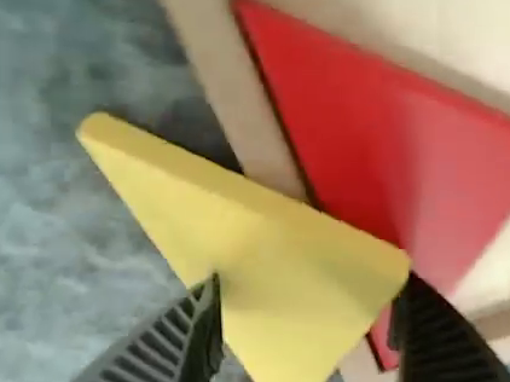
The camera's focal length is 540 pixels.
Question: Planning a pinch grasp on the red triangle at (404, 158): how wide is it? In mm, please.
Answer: 30 mm.

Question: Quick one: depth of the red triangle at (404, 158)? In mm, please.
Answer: 107 mm.

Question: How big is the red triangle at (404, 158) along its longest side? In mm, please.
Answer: 63 mm.

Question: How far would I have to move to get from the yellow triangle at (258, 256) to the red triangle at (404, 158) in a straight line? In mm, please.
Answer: 35 mm.

